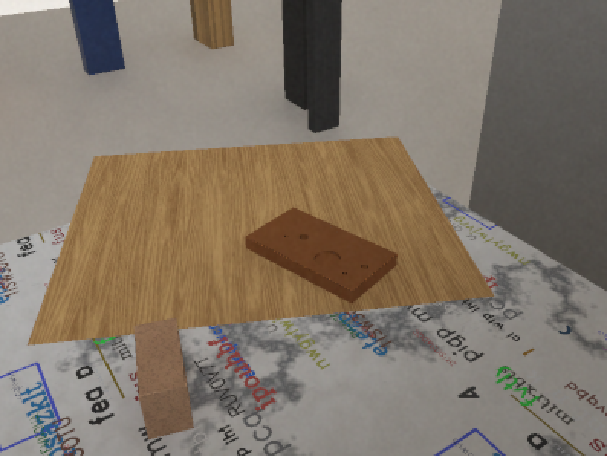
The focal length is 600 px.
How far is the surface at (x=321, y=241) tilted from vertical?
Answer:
90 degrees
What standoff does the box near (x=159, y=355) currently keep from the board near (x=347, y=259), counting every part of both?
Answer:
0.150 meters
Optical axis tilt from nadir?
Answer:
56 degrees
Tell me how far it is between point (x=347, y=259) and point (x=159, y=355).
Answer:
0.227 meters
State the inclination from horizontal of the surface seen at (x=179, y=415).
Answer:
90 degrees
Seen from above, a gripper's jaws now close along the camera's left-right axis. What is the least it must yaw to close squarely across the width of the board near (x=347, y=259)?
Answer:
49 degrees
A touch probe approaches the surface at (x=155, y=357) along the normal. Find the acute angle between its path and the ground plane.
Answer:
90 degrees
